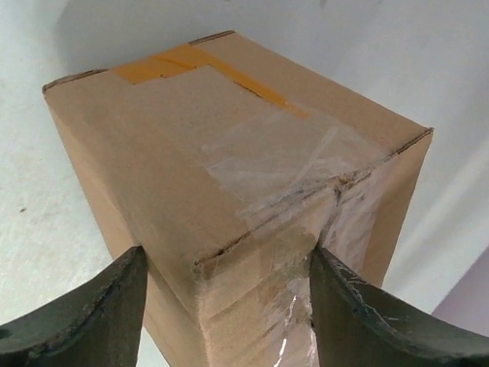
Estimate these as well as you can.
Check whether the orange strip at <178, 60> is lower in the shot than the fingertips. Nope.
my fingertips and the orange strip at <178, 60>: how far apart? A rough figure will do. 10 cm from the fingertips.
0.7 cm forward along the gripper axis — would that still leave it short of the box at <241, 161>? yep
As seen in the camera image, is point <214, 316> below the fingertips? Yep.
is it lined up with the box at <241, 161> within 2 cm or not nope
